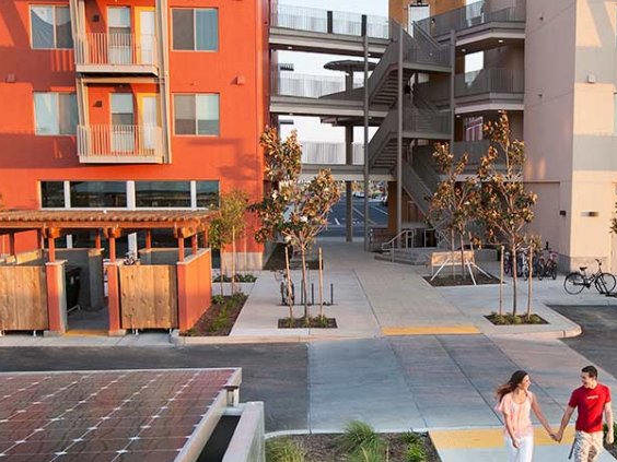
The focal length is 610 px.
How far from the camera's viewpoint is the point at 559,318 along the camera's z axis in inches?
649

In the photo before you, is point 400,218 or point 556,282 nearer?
point 556,282

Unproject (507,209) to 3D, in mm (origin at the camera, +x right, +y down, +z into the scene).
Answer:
(5535, -610, 16686)

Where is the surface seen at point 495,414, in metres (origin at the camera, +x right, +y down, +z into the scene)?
(3.00, 2.96, 9.65)

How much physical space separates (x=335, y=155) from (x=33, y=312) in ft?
67.8

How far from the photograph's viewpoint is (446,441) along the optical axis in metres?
8.49

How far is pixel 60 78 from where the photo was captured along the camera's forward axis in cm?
2509

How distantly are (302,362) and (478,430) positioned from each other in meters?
5.01

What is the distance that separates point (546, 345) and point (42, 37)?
22.3 meters

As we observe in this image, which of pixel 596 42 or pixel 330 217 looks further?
pixel 330 217

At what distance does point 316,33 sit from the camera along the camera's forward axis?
1186 inches

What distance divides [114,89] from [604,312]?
1999cm

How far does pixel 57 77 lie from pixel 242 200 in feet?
32.5

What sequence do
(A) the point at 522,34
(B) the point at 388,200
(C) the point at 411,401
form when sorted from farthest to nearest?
(B) the point at 388,200, (A) the point at 522,34, (C) the point at 411,401

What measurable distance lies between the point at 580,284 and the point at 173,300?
45.0 feet

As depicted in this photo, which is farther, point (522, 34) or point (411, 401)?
point (522, 34)

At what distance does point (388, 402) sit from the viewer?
10.4 metres

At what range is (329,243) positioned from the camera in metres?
36.5

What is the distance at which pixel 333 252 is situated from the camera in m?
31.6

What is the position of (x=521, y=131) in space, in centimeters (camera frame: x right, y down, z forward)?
(1034, -484, 2904)

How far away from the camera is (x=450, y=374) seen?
11.8 m

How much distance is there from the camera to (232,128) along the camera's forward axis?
83.5 feet

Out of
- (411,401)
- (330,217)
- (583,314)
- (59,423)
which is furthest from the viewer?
(330,217)
